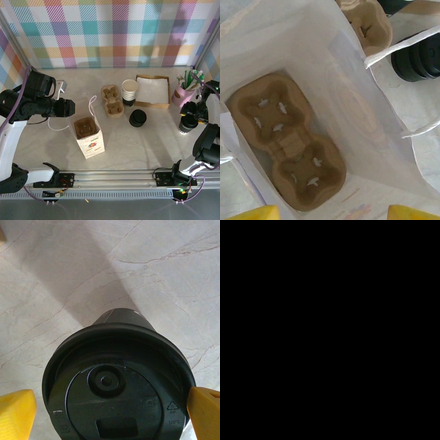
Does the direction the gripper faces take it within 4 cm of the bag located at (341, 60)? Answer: yes
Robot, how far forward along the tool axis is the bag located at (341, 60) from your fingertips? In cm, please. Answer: Something like 16.0 cm.
